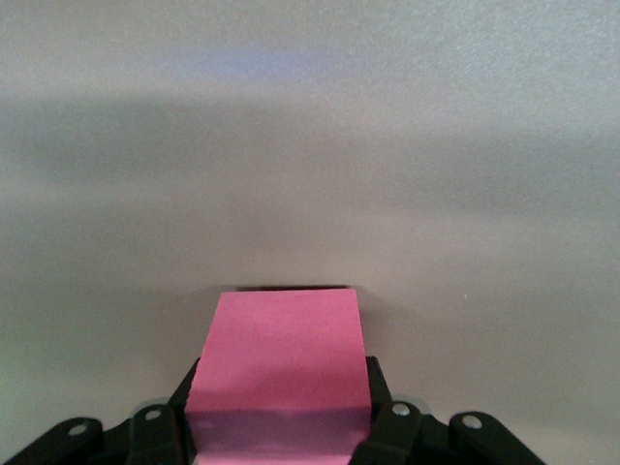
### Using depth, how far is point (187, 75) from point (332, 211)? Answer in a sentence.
A string stretched from point (187, 75) to point (332, 211) would measure 78mm.

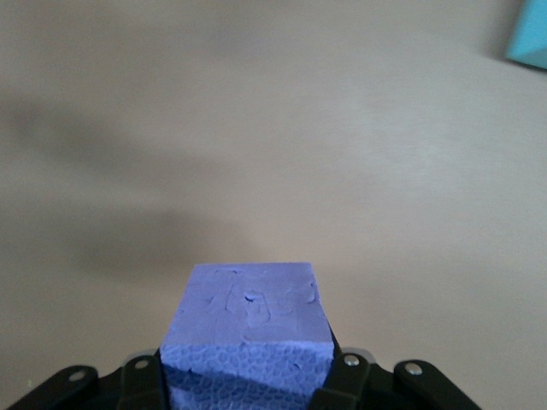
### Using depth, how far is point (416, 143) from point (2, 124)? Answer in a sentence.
A string stretched from point (416, 143) to point (2, 124) would measure 375mm.

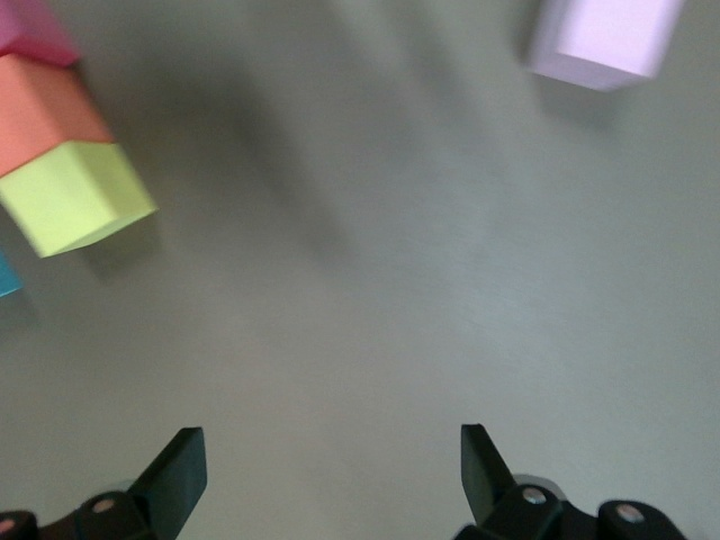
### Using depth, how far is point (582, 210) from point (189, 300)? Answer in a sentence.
A string stretched from point (582, 210) to point (189, 300) would measure 344mm.

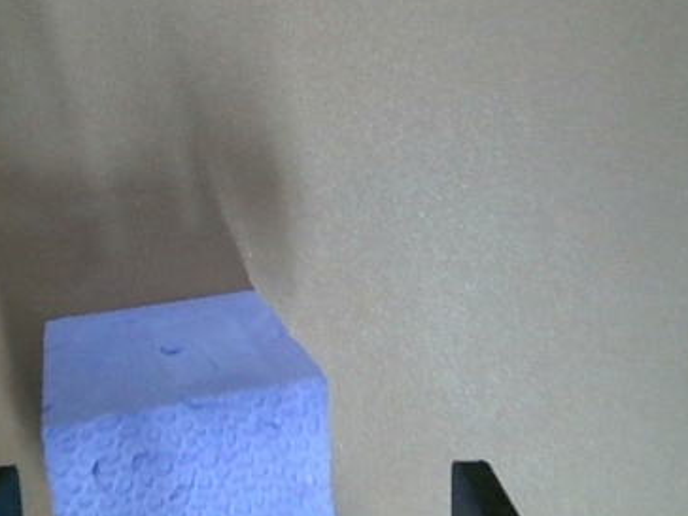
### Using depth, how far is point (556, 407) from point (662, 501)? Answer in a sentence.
A string stretched from point (556, 407) to point (662, 501) would measure 57mm.

